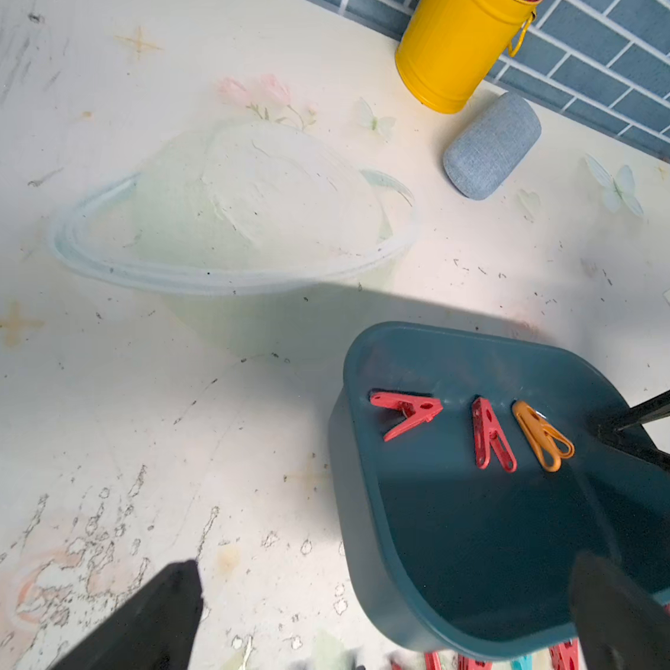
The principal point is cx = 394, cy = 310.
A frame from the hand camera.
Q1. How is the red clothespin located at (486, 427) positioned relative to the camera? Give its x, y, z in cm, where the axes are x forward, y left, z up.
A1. 29.6, -7.5, -6.2

